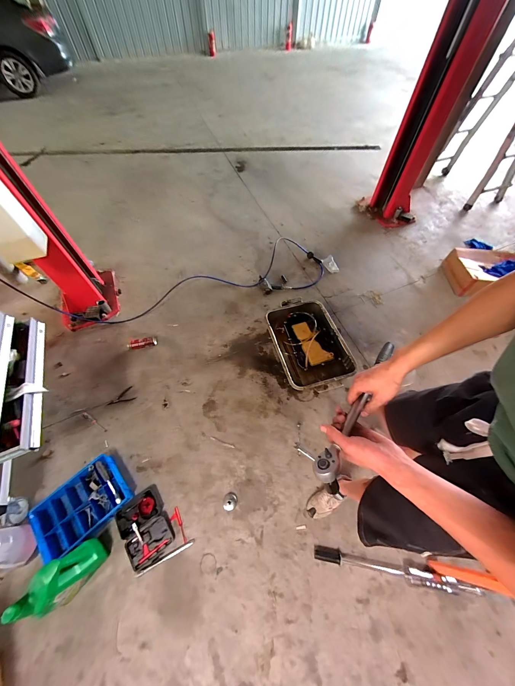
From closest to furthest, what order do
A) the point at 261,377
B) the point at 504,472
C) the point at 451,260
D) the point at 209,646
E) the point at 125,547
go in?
the point at 504,472 → the point at 209,646 → the point at 125,547 → the point at 261,377 → the point at 451,260

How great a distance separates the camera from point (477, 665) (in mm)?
883

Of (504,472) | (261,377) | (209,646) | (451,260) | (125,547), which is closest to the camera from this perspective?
(504,472)

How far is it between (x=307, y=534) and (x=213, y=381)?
958 mm

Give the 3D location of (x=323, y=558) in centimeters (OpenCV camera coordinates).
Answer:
(29.0, 94.6, 103.9)

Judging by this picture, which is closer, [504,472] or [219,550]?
[504,472]

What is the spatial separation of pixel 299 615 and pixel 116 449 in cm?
118.1

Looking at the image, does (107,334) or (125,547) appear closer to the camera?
(125,547)

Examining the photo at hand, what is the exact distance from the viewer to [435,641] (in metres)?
0.92

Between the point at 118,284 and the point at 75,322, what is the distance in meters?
0.60

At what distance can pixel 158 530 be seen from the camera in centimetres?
112.3

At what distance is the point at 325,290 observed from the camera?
2054 millimetres

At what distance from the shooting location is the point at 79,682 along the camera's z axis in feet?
2.85

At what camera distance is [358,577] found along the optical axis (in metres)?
1.02

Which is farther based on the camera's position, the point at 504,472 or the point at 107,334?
the point at 107,334

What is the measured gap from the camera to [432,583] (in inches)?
38.18

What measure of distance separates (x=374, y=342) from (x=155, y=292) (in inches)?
73.07

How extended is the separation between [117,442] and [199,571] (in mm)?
793

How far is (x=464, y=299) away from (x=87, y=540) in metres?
2.70

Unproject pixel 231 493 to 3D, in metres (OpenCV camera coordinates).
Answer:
(-0.130, 0.764, 1.202)

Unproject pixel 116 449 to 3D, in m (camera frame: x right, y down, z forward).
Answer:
(-0.820, 0.618, 1.380)

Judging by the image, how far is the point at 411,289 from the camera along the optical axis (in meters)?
2.00

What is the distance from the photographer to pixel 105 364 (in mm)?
1710
